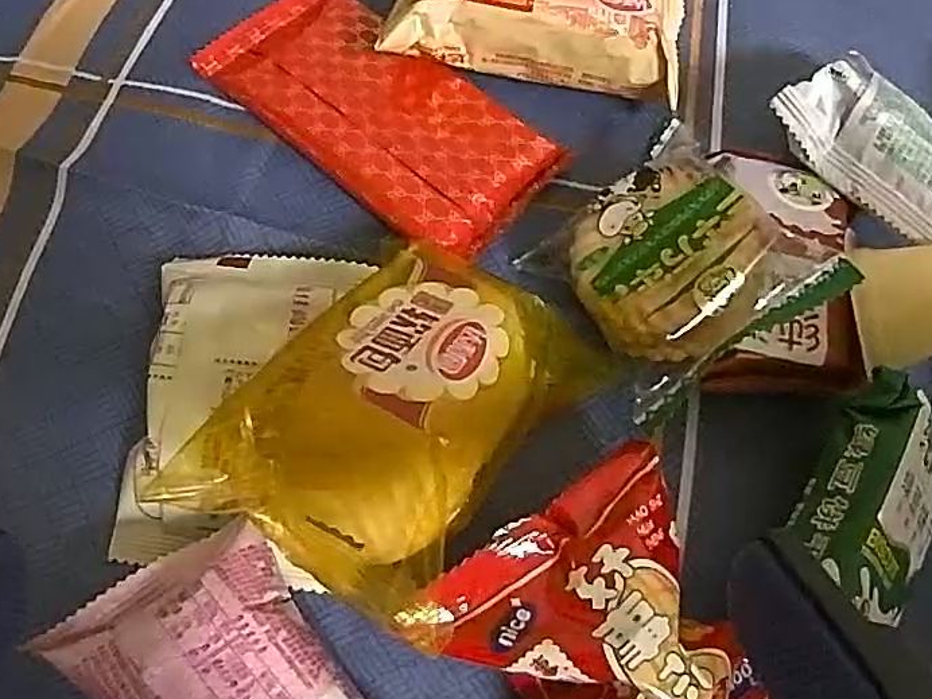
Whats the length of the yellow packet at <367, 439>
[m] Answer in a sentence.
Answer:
Based on the photo, the length of the yellow packet at <367, 439> is estimated at 0.077 metres.
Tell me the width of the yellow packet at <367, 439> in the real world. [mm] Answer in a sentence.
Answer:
The real width of the yellow packet at <367, 439> is roughly 54 millimetres.
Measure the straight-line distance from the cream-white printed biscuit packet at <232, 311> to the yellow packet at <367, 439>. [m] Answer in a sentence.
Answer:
The yellow packet at <367, 439> lies at a distance from the cream-white printed biscuit packet at <232, 311> of about 0.065 metres.
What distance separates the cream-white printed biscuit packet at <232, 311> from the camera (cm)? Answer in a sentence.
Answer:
The camera is separated from the cream-white printed biscuit packet at <232, 311> by 21.4 centimetres.
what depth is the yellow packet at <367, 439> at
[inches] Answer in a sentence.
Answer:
The range from the camera to the yellow packet at <367, 439> is 6.5 inches.
